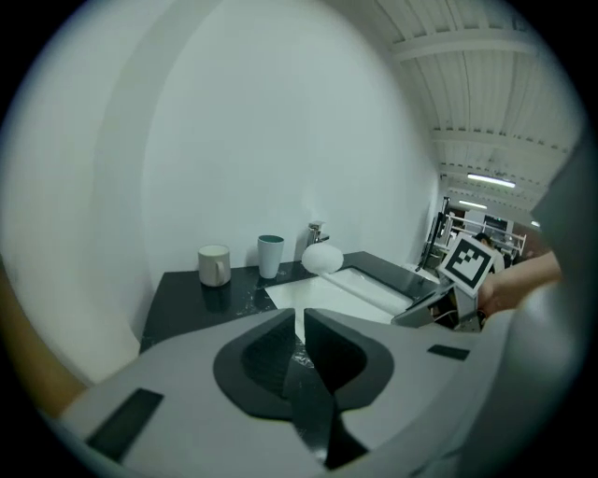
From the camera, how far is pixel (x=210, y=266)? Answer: 14.9 inches
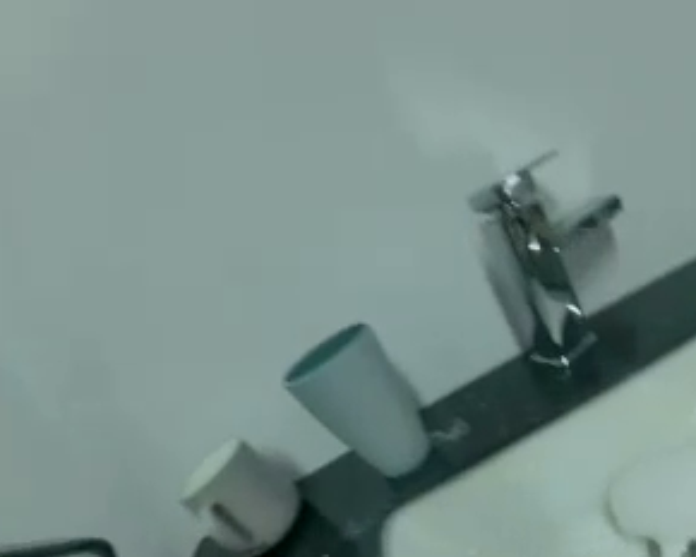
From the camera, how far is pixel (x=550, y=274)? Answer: 12.2 inches
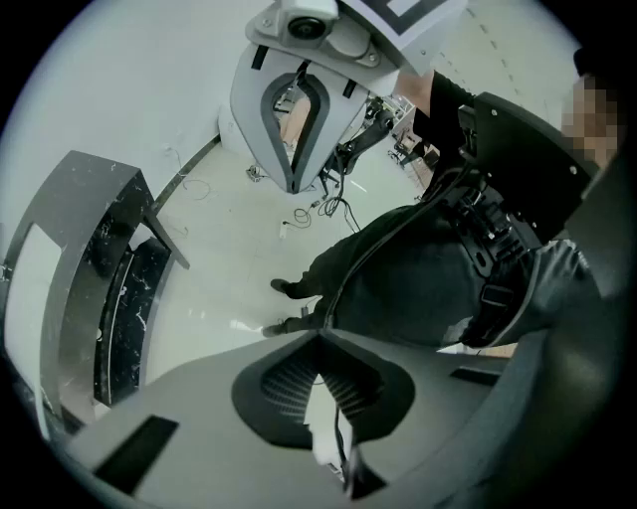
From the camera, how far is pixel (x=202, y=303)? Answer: 42.2 inches
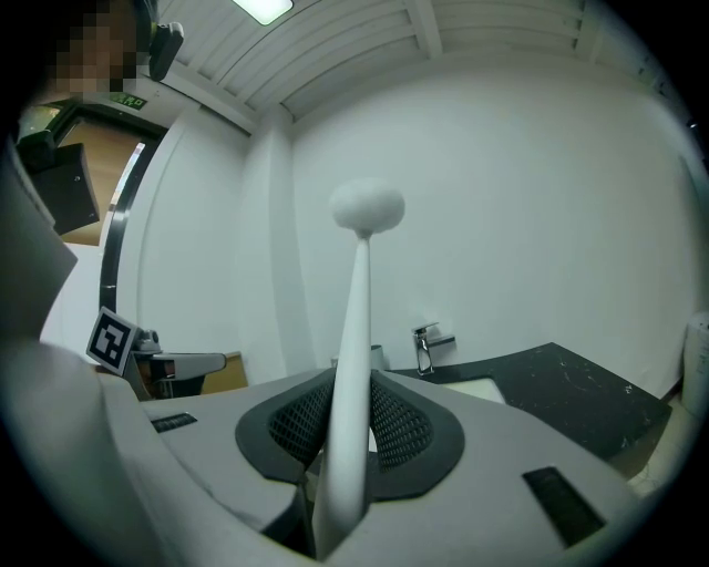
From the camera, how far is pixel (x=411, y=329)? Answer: 26.4 inches
